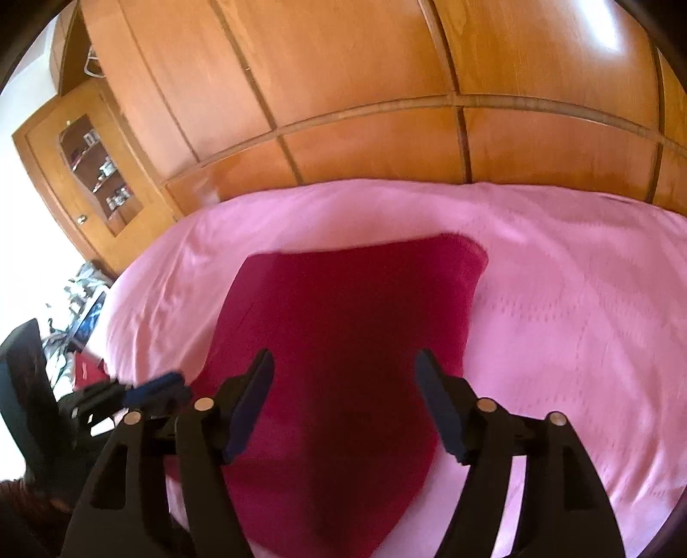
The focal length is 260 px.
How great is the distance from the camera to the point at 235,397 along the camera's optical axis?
79mm

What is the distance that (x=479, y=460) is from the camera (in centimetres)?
5.1

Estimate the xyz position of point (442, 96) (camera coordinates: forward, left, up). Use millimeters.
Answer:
(338, -168, 326)

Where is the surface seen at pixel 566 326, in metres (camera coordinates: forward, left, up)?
(0.186, -0.214, -0.035)

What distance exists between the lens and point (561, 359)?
0.17 metres

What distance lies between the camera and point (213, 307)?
38.6cm

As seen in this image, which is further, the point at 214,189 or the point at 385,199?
the point at 214,189

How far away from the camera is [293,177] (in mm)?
635

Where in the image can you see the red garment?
[344,309]

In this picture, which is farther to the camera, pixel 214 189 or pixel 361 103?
pixel 214 189

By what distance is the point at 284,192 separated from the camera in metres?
0.58

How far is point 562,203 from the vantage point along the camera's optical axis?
28.3 cm

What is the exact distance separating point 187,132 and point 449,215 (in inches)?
31.67

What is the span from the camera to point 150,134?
0.68 meters

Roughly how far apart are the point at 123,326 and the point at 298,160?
57.8 centimetres

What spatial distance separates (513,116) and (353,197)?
32.9 cm

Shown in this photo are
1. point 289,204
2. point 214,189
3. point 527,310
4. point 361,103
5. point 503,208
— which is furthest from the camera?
point 214,189

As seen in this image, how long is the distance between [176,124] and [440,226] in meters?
0.86
